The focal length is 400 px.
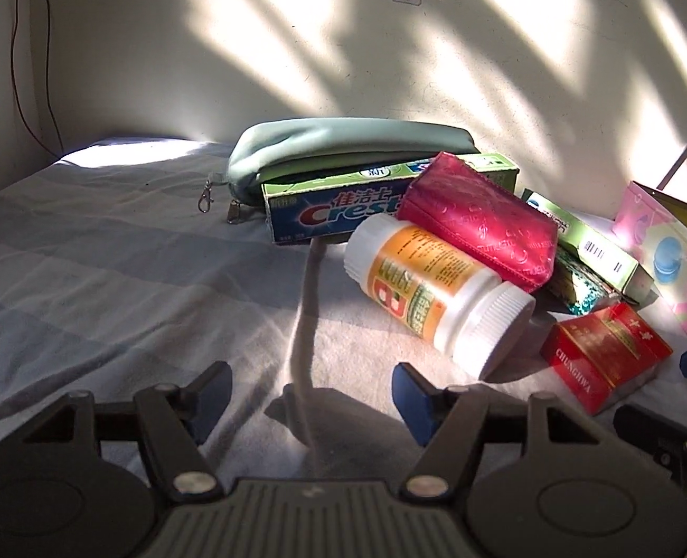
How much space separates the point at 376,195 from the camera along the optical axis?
0.27m

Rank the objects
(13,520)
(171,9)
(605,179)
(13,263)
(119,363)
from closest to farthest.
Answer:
(13,520), (119,363), (13,263), (171,9), (605,179)

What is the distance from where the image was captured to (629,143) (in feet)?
1.29

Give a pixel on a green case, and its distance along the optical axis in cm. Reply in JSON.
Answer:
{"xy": [347, 147], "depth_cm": 26.6}

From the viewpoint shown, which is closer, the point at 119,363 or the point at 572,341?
the point at 119,363

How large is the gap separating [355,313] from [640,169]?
0.47 m

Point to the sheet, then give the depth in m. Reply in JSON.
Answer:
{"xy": [83, 277], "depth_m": 0.225}

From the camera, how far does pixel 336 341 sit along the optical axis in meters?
0.21

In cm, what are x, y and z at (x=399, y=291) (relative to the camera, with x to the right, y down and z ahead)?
(2.9, 0.7, 20.4)

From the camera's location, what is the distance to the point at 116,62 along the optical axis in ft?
1.40

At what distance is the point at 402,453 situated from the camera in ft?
0.51

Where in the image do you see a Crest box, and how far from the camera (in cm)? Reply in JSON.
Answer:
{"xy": [336, 208], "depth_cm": 27.4}

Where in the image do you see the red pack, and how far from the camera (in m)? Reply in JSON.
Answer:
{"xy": [605, 356], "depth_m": 0.184}

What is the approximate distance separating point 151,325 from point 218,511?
173 millimetres

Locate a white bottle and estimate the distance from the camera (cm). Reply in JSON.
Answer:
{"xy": [442, 289], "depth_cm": 18.8}

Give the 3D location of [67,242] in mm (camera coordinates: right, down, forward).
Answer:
(-217, -30, 256)

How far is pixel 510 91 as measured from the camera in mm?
396

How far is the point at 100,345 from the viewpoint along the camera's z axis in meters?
0.18

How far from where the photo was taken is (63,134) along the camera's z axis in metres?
0.50

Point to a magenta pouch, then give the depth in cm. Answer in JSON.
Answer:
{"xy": [481, 226], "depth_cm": 21.7}

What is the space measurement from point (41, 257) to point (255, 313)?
0.600ft

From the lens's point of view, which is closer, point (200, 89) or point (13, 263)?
point (13, 263)

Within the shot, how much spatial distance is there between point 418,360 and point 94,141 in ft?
1.90
